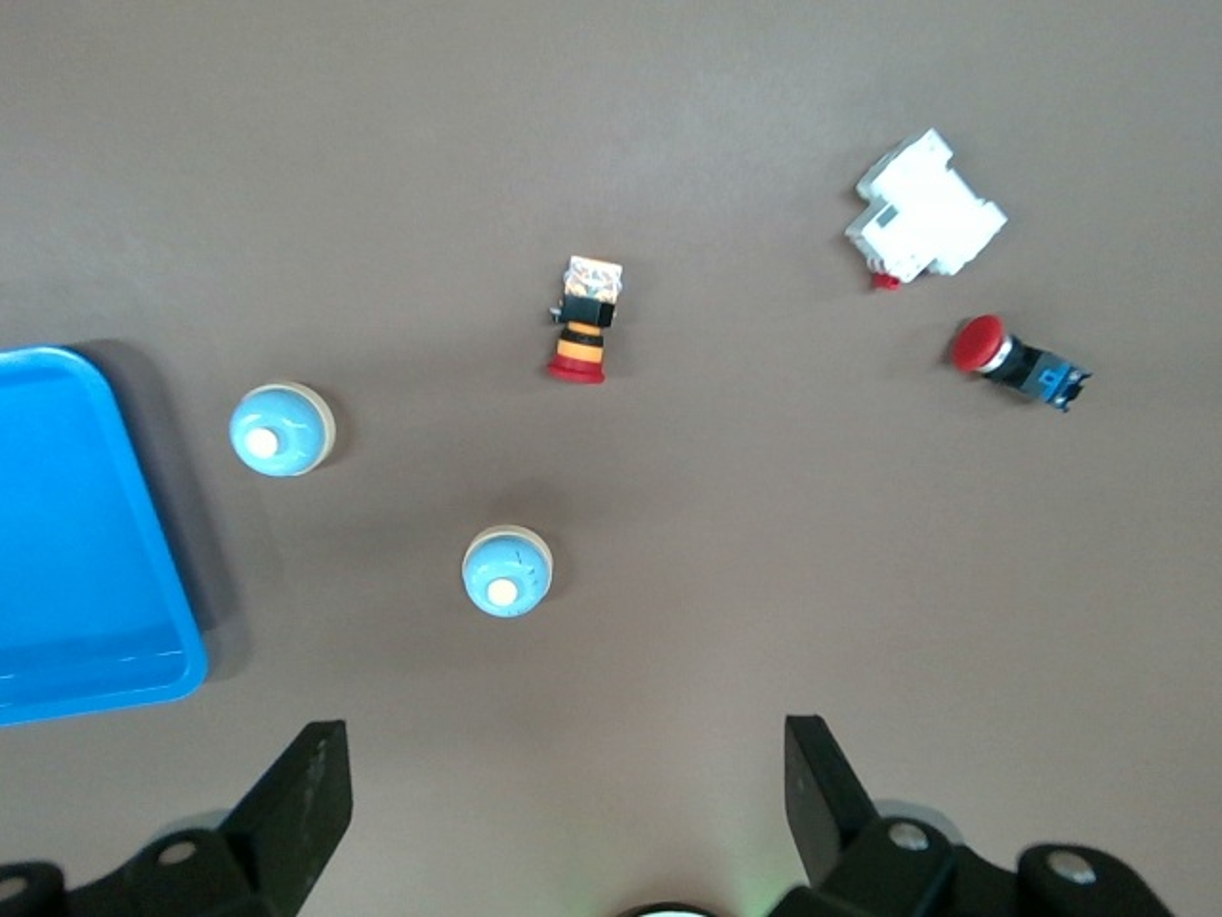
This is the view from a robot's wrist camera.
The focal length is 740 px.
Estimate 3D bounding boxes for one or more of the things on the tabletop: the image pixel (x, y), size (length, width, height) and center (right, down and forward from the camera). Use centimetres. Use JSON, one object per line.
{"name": "light blue round bottle", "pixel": [279, 428], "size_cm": [5.8, 5.8, 4.2], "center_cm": [-21.3, -2.1, 48.7]}
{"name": "light blue round bottle", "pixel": [506, 570], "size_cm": [6.0, 5.2, 4.1], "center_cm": [-7.1, 7.8, 51.8]}

